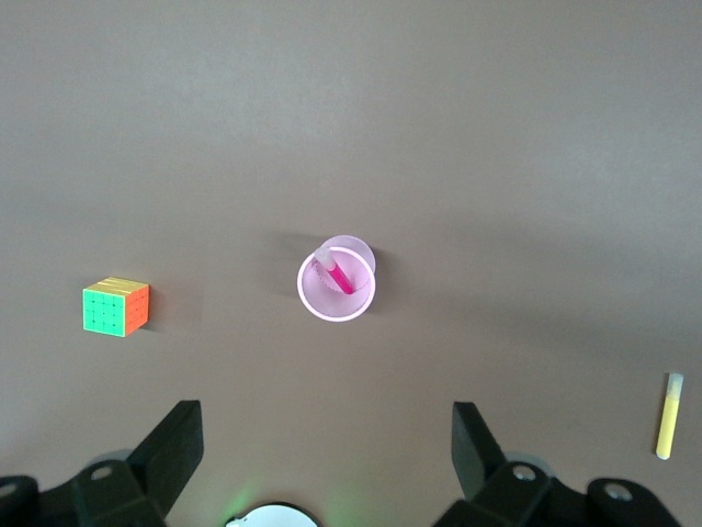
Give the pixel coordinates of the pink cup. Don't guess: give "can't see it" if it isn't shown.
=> (319,306)
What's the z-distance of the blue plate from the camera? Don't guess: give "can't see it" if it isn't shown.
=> can't see it
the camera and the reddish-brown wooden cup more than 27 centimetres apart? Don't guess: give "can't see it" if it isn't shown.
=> can't see it
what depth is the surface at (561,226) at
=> 54.5 centimetres.
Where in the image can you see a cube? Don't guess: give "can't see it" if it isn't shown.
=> (115,306)
